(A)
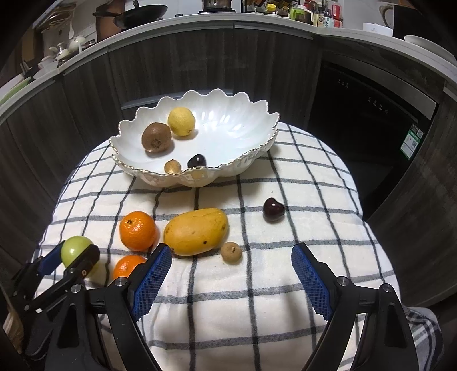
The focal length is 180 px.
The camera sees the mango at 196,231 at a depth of 6.8 inches.
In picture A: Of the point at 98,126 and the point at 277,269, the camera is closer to the point at 277,269.
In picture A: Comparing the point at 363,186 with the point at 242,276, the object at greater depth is the point at 363,186.
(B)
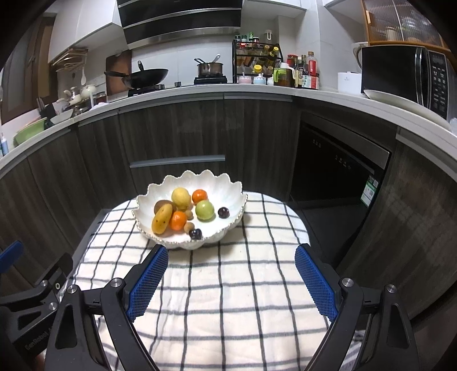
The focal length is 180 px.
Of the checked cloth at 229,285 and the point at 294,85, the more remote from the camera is the point at 294,85.
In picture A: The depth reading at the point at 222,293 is 6.4 inches.
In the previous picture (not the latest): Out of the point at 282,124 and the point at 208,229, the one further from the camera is the point at 282,124.
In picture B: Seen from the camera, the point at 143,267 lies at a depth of 3.2 inches.
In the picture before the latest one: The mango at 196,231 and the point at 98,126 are 41.4 inches apart.
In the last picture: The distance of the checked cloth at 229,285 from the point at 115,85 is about 66.3 inches.
